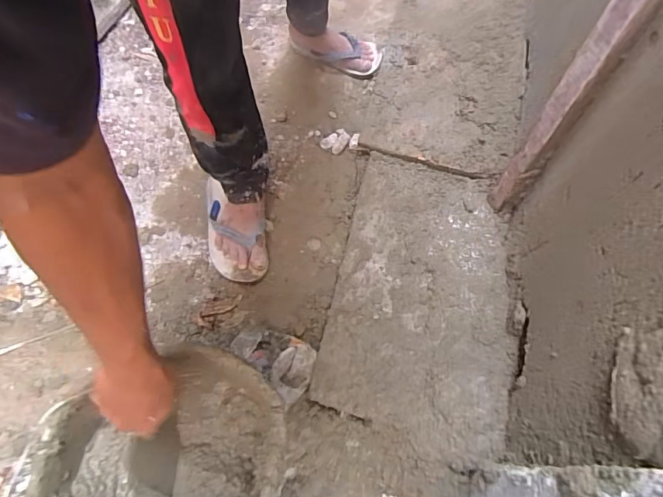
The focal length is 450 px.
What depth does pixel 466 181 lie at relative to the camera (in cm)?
94.7

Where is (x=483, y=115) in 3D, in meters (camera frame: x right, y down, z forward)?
(0.341, -0.302, 0.998)

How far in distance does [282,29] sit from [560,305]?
40.71 inches

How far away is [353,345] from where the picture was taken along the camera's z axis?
796mm

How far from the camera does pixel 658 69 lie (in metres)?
0.522

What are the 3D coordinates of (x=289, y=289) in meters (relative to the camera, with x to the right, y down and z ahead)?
(-0.083, 0.078, 0.880)

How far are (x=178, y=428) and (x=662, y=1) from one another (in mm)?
845

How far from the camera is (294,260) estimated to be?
0.910m

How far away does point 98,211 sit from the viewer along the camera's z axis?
33.2 centimetres

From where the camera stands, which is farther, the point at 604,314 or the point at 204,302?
the point at 204,302

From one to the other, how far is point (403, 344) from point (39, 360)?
25.02 inches

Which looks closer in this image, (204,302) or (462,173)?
(204,302)

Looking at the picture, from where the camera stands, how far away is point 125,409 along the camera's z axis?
0.480 m

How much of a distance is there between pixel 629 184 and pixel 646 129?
2.54 inches

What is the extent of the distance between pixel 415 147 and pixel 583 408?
0.592 metres

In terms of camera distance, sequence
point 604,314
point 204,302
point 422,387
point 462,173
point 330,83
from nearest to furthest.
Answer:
point 604,314 < point 422,387 < point 204,302 < point 462,173 < point 330,83

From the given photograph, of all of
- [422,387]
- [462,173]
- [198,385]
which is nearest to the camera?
[198,385]

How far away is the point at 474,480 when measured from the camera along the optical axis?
0.684 metres

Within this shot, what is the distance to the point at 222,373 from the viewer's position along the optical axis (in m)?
0.688

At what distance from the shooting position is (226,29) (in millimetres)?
509

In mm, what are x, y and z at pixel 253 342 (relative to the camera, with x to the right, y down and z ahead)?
(-138, 163, 801)

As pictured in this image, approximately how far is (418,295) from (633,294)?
0.398 meters

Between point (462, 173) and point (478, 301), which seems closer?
point (478, 301)
